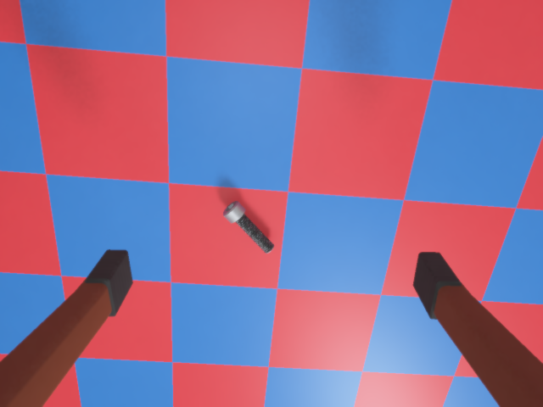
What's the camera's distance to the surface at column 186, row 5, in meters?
0.154
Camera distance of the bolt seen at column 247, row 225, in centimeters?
18.5
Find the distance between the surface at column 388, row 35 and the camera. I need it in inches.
6.3
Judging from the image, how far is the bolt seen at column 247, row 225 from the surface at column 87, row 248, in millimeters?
80
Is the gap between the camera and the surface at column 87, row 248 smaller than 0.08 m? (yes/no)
no
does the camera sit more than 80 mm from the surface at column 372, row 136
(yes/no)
yes
